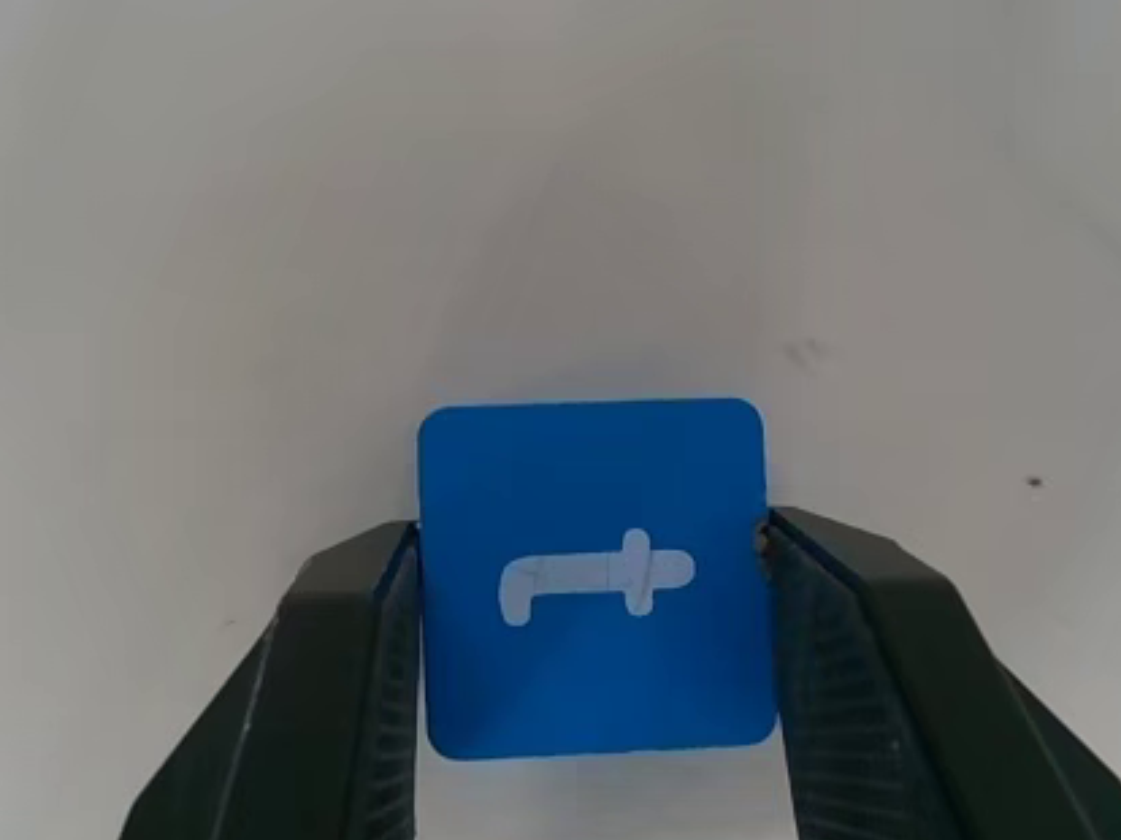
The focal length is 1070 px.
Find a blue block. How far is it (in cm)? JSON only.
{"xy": [594, 586], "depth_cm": 9.4}
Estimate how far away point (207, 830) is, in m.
0.06
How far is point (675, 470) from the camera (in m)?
0.10
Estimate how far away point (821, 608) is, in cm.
8.1
